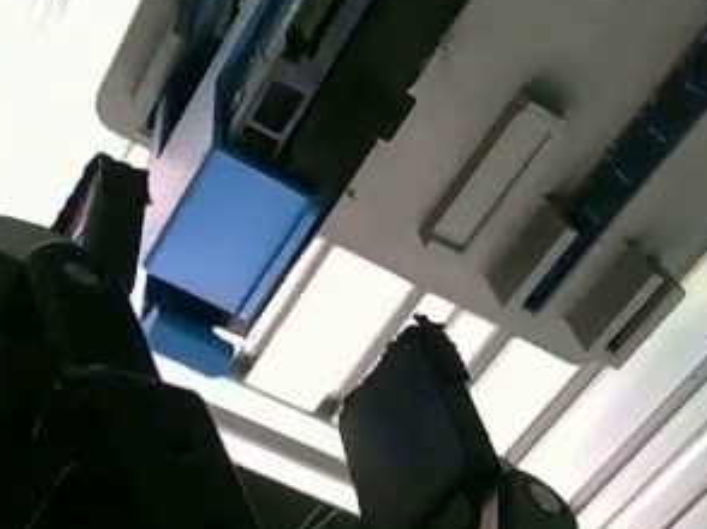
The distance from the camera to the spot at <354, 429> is 153 mm.
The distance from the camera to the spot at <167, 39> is 293 mm.
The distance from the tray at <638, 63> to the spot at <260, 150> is 196 mm.
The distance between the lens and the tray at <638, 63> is 323 mm.
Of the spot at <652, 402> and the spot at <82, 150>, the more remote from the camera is the spot at <652, 402>.
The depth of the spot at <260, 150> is 163 mm.
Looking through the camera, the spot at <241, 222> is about 165 mm away.
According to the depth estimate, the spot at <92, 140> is 319 mm from the camera.
